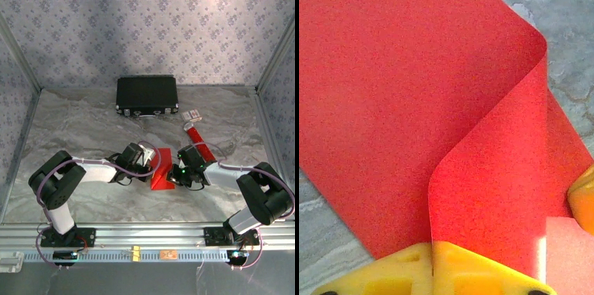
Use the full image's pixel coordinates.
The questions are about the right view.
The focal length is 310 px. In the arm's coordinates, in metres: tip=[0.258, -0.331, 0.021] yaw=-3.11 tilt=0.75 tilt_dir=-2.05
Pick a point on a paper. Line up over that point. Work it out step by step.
Paper: pixel (369, 74)
Going straight down, the gripper lands at: (423, 257)
Gap right in the image: about -0.020 m
Gap up in the image: about 0.058 m
Image right, in the arm's axes = (cos(yaw), sin(yaw)) = (cos(-3.11), sin(-3.11)) = (-1.000, -0.032)
Image up, in the arm's axes = (-sin(yaw), cos(yaw)) = (0.032, -1.000)
Move = gap right * image right + gap up * image up = -0.020 * (-1.000, -0.032) + 0.058 * (0.032, -1.000) = (0.022, -0.057) m
Target = tip + move = (0.258, -0.331) + (0.022, -0.057) = (0.280, -0.388) m
Length of the move = sqrt(0.022^2 + (-0.057)^2) = 0.061 m
Lined up before the move (within 0.02 m)? 0.061 >= 0.02, so no
